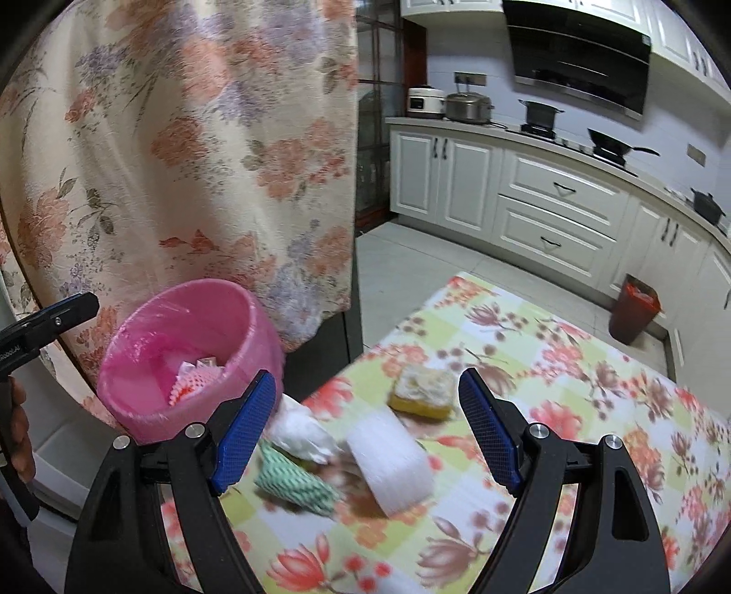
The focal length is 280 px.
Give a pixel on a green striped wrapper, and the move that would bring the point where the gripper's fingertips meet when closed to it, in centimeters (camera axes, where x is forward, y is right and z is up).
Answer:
(292, 484), offset (6.7, -6.4, -11.7)

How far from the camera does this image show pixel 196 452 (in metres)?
0.061

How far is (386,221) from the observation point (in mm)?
2104

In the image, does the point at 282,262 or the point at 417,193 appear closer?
the point at 282,262

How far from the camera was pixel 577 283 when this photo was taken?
51.34 inches

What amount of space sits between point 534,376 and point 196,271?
51.2cm

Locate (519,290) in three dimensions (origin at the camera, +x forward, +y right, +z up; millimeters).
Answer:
(1400, 844, 65)

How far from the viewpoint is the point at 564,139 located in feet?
3.489

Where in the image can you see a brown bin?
(635, 315)

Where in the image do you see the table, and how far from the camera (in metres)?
(570,366), 0.309 metres

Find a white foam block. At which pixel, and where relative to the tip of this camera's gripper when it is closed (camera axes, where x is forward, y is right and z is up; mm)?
[388, 462], offset (65, 16, -88)

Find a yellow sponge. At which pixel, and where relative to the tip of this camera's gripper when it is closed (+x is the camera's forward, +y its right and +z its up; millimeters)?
(422, 388), offset (147, 55, -52)

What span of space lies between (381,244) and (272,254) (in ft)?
4.630

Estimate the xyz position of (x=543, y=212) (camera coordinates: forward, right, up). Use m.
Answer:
(1.255, 0.957, 0.484)

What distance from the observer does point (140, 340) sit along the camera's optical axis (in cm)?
31.7

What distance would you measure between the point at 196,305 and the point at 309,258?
0.834ft

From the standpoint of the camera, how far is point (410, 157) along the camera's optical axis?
1635mm

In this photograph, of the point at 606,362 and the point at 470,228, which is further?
the point at 470,228

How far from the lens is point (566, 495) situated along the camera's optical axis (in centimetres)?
18.2

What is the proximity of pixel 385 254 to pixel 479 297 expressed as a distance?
1319 mm

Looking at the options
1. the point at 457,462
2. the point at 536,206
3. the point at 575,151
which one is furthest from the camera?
the point at 536,206

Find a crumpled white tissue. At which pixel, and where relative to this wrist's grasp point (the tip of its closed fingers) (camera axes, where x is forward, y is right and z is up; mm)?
(301,429), offset (103, -60, -79)

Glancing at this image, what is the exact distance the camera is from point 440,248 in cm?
175.9
